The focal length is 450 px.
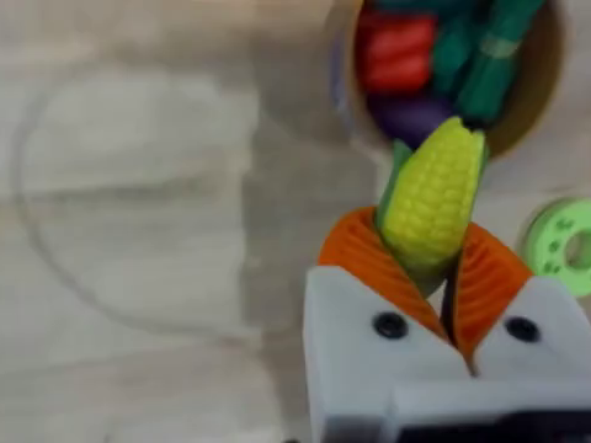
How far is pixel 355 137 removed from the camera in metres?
0.376

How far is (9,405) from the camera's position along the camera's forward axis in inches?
14.23

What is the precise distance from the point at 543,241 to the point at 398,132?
0.601 ft

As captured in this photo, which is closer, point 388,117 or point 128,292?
point 388,117

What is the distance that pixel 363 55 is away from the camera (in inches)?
12.16

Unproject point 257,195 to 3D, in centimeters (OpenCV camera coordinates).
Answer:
(-3.1, -2.2, 37.4)

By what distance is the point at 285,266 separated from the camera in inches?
15.08

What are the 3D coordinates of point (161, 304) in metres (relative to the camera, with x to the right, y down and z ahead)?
(-0.111, 0.069, 0.372)

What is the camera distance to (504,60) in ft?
0.970

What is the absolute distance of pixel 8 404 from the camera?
36.1cm

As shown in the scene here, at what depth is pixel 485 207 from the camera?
0.402 meters

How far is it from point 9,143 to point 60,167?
41 millimetres

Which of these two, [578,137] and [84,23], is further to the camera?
[578,137]

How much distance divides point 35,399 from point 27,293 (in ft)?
0.288

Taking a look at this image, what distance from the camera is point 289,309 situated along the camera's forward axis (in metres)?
0.387

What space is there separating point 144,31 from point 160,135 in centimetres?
7.9

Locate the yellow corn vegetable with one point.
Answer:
(434, 191)
